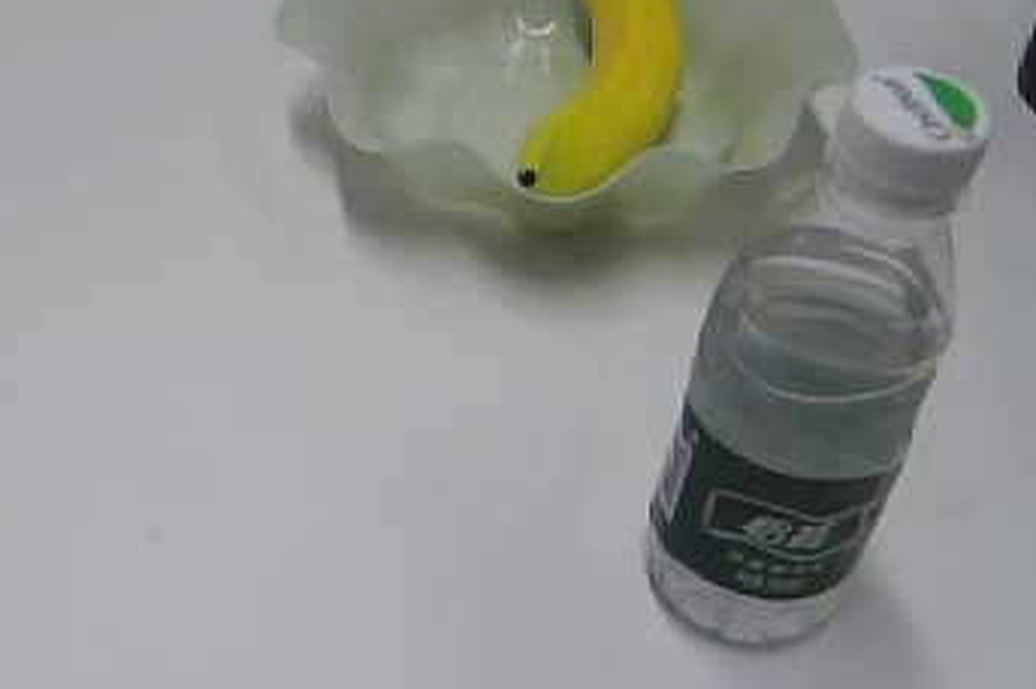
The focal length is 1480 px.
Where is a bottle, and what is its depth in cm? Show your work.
Location: (832, 318)
Opposite edges: (711, 311), (923, 392)
Span in pixels = √((923 − 711)² + (392 − 311)²) = 227 px
Physical span ≈ 5.3 cm
Distance from the camera = focal length × physical span ÷ span in pixels = 1480 × 5.3 ÷ 227 = 34.6 cm
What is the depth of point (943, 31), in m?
0.661
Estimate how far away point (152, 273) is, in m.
0.533
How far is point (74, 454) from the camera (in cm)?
47.2
